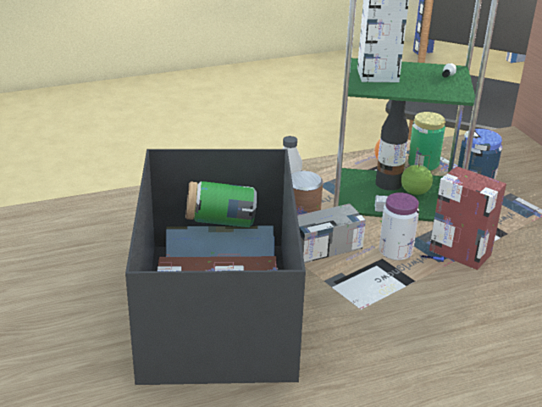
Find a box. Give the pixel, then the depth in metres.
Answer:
(219, 241), 1.455 metres

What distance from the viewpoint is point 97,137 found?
339.5 cm

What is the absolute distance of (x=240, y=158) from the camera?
1.474 m

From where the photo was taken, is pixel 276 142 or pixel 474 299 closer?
pixel 474 299

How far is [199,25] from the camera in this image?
396.7cm

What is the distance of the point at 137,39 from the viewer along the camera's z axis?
3.879 meters

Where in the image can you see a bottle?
(392, 147)

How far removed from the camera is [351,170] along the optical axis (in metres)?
1.844

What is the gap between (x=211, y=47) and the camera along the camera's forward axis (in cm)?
405.0

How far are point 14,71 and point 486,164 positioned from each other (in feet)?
8.770

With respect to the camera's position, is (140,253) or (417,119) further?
(417,119)

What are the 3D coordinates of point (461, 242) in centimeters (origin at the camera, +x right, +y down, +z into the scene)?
(36.8, 7.5, 153.3)

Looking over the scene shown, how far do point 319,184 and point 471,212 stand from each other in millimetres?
300

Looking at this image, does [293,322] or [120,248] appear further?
[120,248]

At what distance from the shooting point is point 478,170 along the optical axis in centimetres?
172.2

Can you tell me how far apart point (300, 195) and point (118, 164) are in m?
1.767

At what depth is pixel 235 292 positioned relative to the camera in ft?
3.821

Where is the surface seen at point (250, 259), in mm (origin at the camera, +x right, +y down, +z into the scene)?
(-37, 101, 1416)

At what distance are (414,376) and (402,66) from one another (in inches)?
27.31
